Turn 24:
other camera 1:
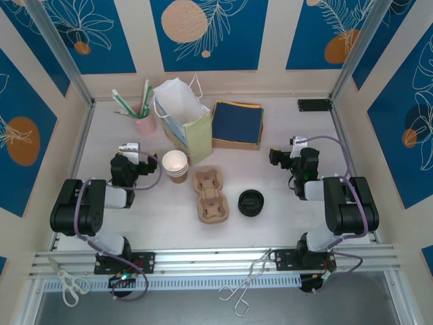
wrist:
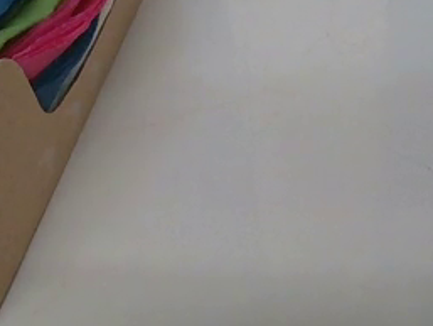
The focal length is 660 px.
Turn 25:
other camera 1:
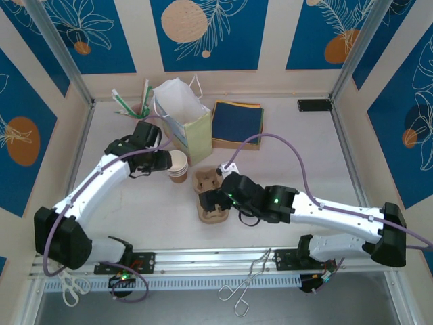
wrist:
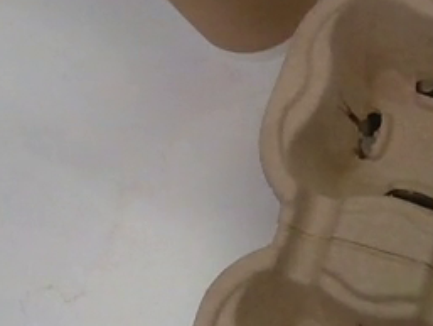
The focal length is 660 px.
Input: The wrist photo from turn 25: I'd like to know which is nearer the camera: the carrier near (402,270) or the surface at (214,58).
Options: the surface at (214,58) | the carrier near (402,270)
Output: the carrier near (402,270)
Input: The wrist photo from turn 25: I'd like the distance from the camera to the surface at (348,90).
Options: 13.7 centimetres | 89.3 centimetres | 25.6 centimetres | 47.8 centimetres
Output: 25.6 centimetres
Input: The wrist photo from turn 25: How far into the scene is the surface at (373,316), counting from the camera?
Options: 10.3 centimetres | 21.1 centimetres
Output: 21.1 centimetres
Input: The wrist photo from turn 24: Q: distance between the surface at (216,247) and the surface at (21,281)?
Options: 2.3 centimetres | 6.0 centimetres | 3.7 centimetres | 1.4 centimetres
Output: 6.0 centimetres
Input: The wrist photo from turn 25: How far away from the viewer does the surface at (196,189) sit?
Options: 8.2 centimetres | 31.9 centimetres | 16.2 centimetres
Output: 31.9 centimetres
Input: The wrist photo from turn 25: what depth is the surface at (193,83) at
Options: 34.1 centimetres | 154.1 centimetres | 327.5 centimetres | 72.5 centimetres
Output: 34.1 centimetres
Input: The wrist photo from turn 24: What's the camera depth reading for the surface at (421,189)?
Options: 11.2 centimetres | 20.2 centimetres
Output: 20.2 centimetres
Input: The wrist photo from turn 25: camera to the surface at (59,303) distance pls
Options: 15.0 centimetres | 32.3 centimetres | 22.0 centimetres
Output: 32.3 centimetres
